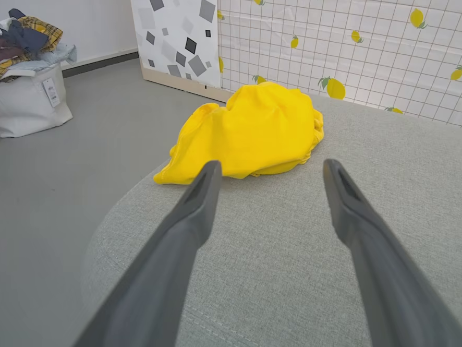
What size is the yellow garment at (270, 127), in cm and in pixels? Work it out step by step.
Real span: about 19.9 cm
Opposite edges: (177, 141), (322, 120)
Apparent span = sqrt((322 - 177)^2 + (141 - 120)^2) = 147 px
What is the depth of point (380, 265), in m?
0.063
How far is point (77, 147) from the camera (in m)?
0.955
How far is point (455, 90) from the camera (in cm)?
84.7
